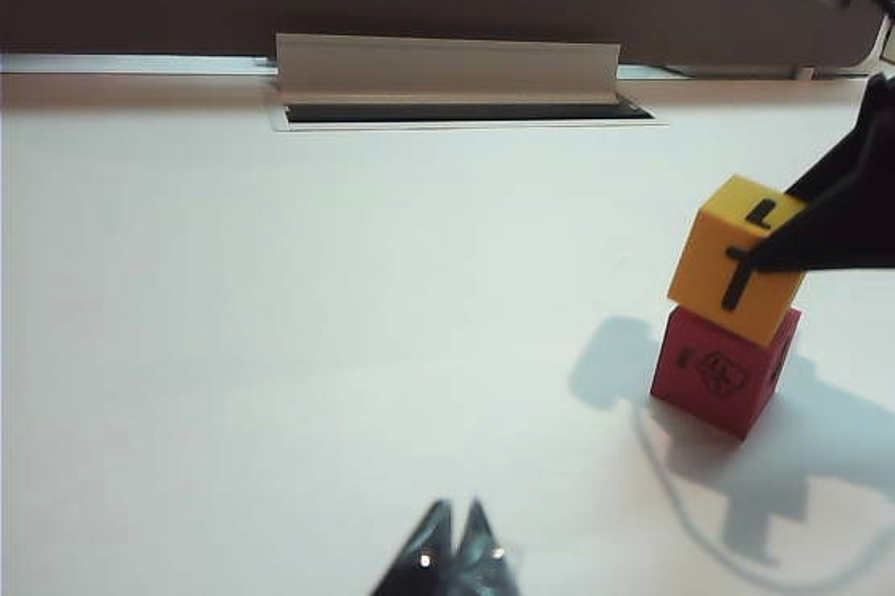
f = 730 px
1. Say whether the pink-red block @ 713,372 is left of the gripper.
nope
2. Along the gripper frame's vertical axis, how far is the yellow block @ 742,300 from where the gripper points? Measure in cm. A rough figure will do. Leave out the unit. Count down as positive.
10
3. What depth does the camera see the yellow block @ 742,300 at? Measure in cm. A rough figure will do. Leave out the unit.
32
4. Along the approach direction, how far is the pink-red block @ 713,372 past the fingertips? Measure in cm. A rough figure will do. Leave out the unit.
21
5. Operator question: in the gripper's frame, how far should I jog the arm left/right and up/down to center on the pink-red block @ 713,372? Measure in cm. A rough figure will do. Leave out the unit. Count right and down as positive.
(9, 15)
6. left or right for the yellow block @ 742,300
right
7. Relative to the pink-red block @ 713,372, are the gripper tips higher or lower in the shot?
lower
